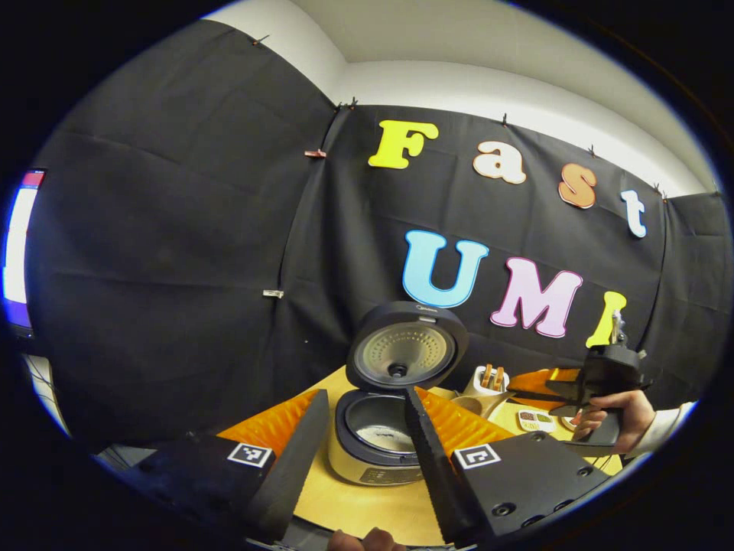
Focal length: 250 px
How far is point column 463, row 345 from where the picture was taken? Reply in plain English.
Point column 463, row 345 sits 438 millimetres from the camera.
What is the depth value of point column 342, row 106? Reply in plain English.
The image puts point column 342, row 106 at a depth of 1048 millimetres.
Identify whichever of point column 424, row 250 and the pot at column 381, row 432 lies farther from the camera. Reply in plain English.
Between the pot at column 381, row 432 and point column 424, row 250, the one that lies farther from the camera is point column 424, row 250.
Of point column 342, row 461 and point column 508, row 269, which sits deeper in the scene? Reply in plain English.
From the camera's viewpoint, the farther of point column 342, row 461 and point column 508, row 269 is point column 508, row 269.
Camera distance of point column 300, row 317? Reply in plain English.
The camera sees point column 300, row 317 at a depth of 1040 millimetres.
